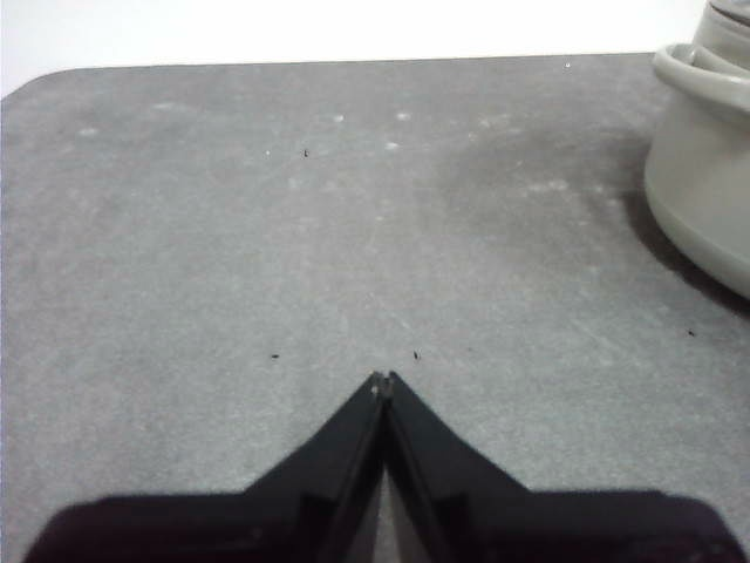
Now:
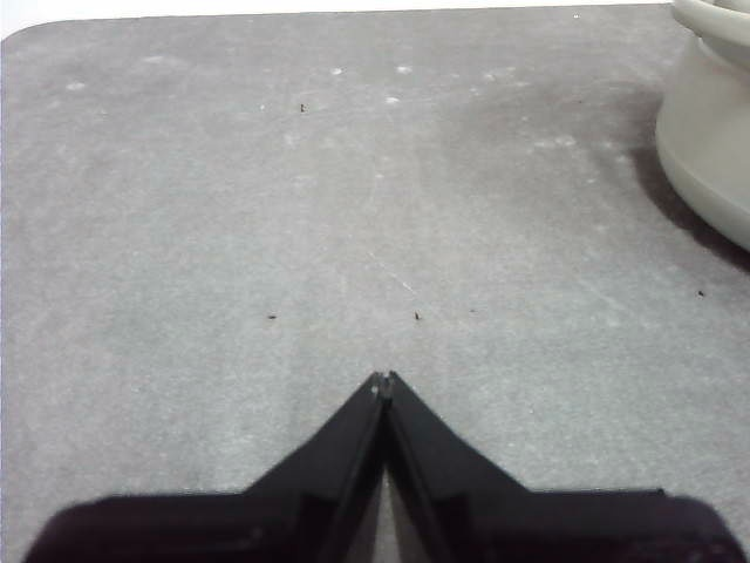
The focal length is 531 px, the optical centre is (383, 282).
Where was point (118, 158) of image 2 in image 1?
[129, 202]
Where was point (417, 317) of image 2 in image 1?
[416, 356]
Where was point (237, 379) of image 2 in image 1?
[240, 417]
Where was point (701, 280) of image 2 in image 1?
[691, 321]
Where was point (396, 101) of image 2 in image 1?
[396, 146]
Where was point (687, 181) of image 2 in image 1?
[674, 225]
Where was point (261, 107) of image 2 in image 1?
[267, 152]
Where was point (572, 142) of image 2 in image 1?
[565, 186]
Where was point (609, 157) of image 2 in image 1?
[601, 201]
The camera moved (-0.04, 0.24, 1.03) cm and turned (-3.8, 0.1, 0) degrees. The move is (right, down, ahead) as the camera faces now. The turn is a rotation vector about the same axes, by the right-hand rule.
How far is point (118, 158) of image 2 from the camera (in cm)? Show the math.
Same point in image 1: (129, 202)
Lens distortion: small
Corrected for the turn = (129, 202) rotated by (3.8, -0.1, 0) degrees = (125, 165)
Disparity in x = 125 - 118 = 7 px, too small to triangulate
Depth by eye ≈ 38.2 cm
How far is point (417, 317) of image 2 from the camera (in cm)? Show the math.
Same point in image 1: (416, 356)
Lens distortion: small
Corrected for the turn = (416, 356) rotated by (3.8, -0.1, 0) degrees = (415, 320)
Disparity in y = 320 - 317 = 3 px, too small to triangulate
Depth by eye ≈ 26.6 cm
